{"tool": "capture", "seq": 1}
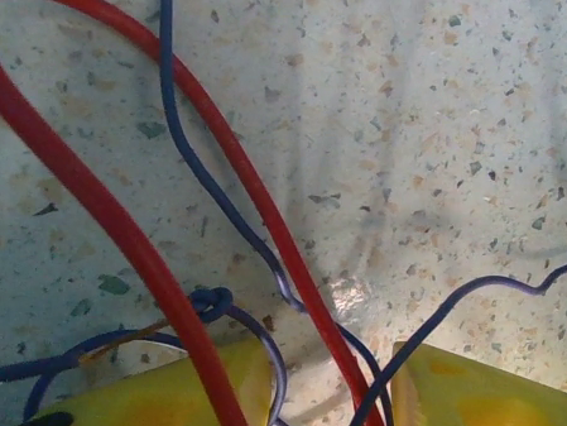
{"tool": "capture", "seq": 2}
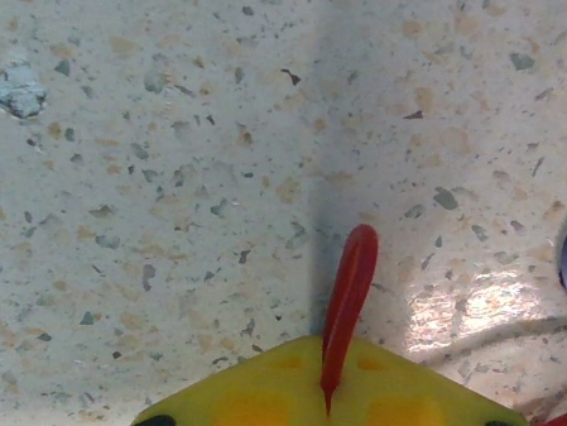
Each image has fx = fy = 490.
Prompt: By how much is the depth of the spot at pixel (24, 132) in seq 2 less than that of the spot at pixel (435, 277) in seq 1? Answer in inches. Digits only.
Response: 1.1

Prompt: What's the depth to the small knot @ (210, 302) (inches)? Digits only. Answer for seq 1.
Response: 3.6

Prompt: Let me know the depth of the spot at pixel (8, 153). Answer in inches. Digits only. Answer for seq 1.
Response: 2.9

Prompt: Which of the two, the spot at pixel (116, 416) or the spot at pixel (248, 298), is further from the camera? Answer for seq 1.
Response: spot at pixel (248, 298)

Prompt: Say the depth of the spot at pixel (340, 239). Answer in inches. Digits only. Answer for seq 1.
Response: 3.9

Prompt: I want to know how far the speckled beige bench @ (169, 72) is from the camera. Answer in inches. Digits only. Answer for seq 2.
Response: 3.1

